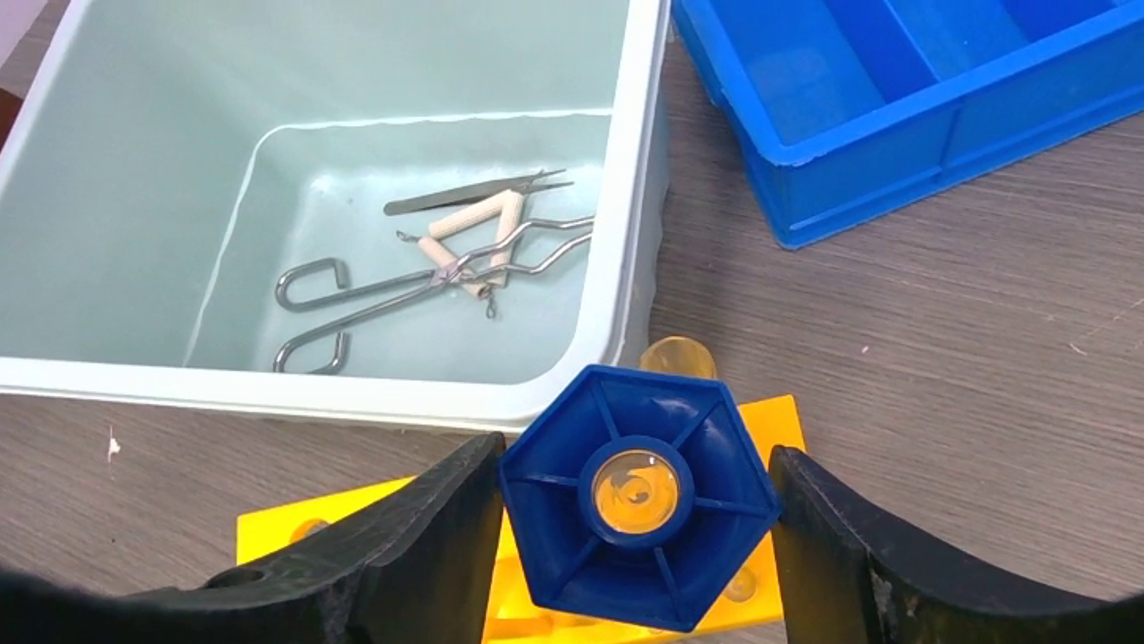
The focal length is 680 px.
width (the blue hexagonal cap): 52 millimeters
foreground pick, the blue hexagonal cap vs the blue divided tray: The blue hexagonal cap
